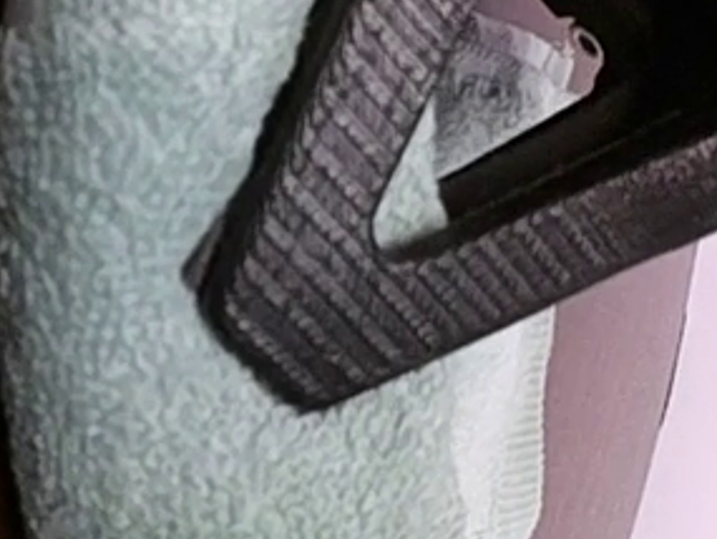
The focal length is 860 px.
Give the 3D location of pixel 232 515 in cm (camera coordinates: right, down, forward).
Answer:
(-1.1, 2.3, 7.6)

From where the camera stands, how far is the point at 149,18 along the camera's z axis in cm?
6.4

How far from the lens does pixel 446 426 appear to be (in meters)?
0.090

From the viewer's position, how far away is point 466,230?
0.074 m

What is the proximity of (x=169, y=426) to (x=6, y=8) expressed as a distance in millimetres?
41

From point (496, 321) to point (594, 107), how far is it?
34 mm

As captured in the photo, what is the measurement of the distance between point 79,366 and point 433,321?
31 mm

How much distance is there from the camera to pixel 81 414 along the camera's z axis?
0.073 m

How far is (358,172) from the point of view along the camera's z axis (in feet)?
0.226

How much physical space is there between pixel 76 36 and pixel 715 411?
1.951 ft

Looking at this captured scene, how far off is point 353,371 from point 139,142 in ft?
0.088

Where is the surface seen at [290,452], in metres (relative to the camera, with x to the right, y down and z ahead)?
(-0.006, 0.017, 0.077)

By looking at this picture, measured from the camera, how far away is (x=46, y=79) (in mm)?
67

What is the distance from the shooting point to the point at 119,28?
6.4 cm

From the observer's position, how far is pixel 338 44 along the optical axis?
2.60 inches

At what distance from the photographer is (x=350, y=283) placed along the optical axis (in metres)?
0.071

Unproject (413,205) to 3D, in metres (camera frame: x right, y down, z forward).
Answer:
(0.005, -0.006, 0.075)

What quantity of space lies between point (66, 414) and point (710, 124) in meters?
0.065
